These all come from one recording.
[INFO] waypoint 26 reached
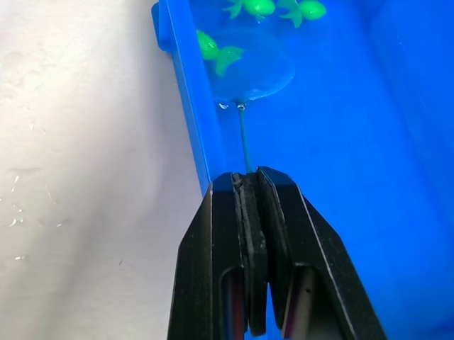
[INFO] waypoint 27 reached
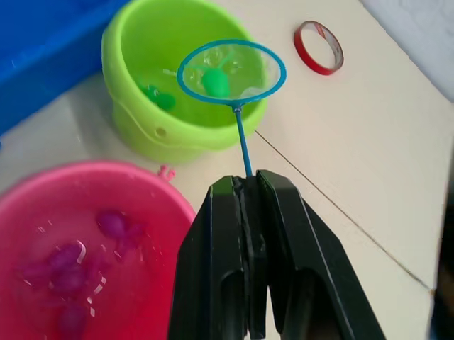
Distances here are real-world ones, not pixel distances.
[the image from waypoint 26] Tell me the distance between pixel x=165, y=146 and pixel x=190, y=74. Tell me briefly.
Straight-line distance, pixel x=165, y=146 to pixel x=190, y=74: 8.4 cm.

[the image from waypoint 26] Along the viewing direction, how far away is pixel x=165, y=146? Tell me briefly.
Pixel x=165, y=146 lies at roughly 19.5 cm from the camera.

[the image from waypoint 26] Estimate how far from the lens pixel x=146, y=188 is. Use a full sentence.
From the look of it, pixel x=146, y=188 is 18.4 cm from the camera.

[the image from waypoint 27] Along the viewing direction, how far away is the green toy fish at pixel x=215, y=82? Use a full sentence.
The range from the camera to the green toy fish at pixel x=215, y=82 is 18.4 cm.

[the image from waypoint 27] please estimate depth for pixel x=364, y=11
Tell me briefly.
The image puts pixel x=364, y=11 at a depth of 53.5 cm.

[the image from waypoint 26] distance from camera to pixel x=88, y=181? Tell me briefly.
The scene depth at pixel x=88, y=181 is 17.9 cm.

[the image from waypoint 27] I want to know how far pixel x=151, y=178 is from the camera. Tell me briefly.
The distance from the camera to pixel x=151, y=178 is 17.2 cm.

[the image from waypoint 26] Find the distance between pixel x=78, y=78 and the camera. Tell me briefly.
Measured from the camera, pixel x=78, y=78 is 19.9 cm away.

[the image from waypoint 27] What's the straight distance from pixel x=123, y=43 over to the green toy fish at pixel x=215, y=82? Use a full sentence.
The segment joining pixel x=123, y=43 and the green toy fish at pixel x=215, y=82 has a length of 6.8 cm.

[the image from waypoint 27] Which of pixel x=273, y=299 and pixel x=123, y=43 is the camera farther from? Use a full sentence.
Ranking pixel x=273, y=299 and pixel x=123, y=43 by depth, the farther comes out as pixel x=123, y=43.

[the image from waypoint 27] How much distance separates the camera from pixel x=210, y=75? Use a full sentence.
Seen from the camera, pixel x=210, y=75 lies at a depth of 18.6 cm.

